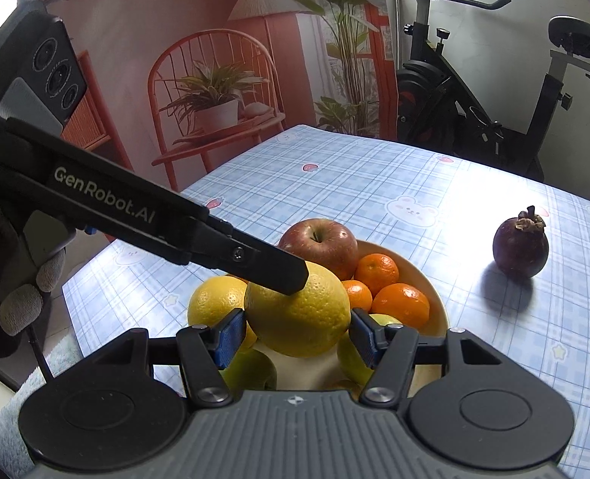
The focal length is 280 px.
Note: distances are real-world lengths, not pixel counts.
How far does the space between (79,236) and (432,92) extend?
140.3 cm

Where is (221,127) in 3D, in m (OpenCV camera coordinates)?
(-0.232, -0.354, 0.829)

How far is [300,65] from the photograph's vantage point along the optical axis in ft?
2.67

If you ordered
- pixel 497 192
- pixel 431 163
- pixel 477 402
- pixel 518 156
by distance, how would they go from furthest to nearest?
pixel 518 156 → pixel 431 163 → pixel 497 192 → pixel 477 402

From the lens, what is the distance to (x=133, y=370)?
60 mm

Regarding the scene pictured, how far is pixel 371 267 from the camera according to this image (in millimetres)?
214

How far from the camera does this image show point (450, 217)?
290 millimetres

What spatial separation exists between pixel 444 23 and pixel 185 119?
1.20 meters

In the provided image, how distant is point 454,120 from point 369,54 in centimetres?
40.8

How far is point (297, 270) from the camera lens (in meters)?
0.12

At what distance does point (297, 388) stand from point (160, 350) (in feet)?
0.41

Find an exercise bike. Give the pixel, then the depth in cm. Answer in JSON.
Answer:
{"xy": [485, 120], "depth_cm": 65.4}

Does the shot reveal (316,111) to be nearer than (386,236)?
No

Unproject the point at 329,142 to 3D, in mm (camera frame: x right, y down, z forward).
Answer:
(65, -180, 508)

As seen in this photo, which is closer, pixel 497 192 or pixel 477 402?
pixel 477 402

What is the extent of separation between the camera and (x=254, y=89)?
804 mm

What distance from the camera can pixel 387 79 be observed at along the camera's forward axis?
0.94 metres

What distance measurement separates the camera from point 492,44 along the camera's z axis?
0.76m
